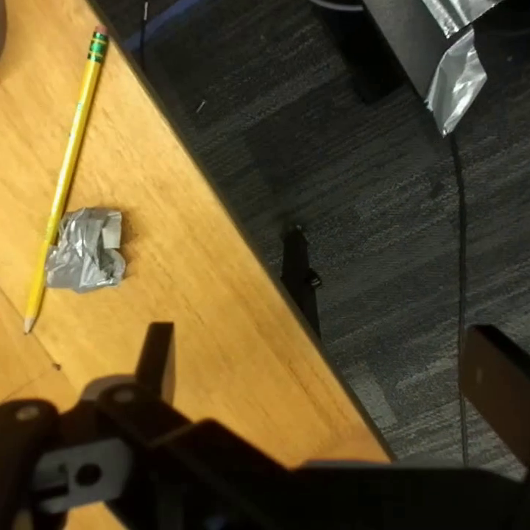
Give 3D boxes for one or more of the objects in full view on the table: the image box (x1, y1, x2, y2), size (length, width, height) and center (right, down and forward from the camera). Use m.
crumpled silver tape: [45, 208, 126, 293]; [0.045, 0.043, 0.021]; [-0.101, -0.009, 0.302] m

